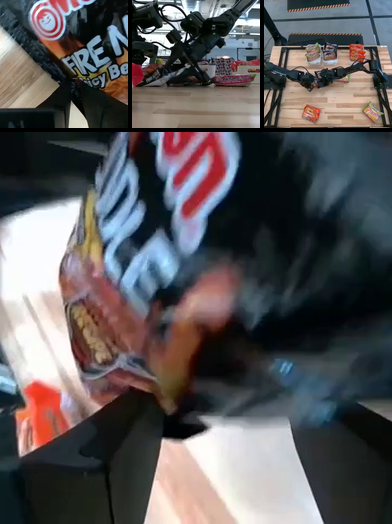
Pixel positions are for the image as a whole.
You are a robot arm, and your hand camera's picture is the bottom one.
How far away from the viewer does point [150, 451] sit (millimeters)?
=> approx. 86 mm
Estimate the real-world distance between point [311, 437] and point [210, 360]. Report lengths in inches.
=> approx. 1.4 in
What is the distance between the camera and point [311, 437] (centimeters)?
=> approx. 8.7 cm
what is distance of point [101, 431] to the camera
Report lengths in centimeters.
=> approx. 6.7 cm
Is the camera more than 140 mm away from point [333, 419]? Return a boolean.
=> false
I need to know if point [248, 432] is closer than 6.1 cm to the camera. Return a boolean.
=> false
